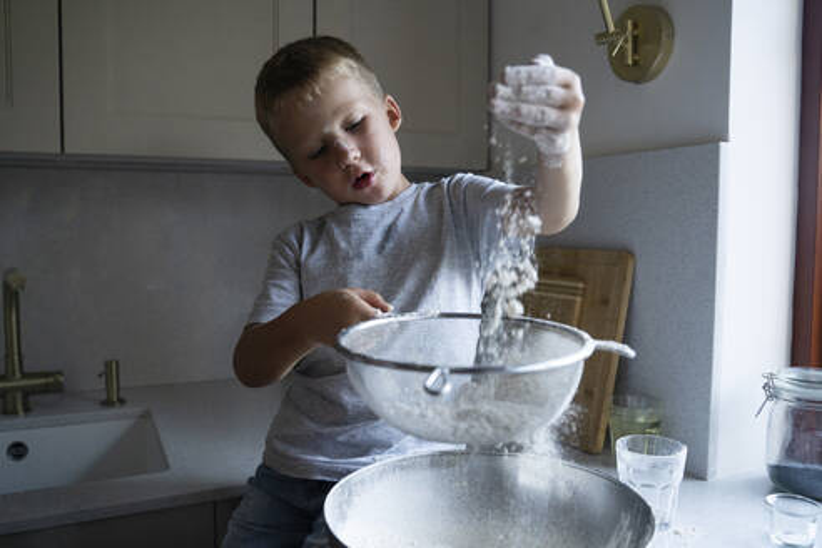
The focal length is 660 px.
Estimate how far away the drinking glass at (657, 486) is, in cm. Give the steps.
Opposite edges: (659, 435), (659, 530)
Real size ≈ 11.6 cm
Size in pixels = 530 - 435 = 95 px
Depth = focal length * real size / size in pixels = 660 * 11.6 / 95 = 80.6 cm
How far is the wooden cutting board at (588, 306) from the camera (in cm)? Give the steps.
Opposite edges: (621, 247), (587, 453)
Real size ≈ 34.5 cm
Size in pixels = sqrt((621 - 587)^2 + (453 - 247)^2) = 209 px
Depth = focal length * real size / size in pixels = 660 * 34.5 / 209 = 108.9 cm
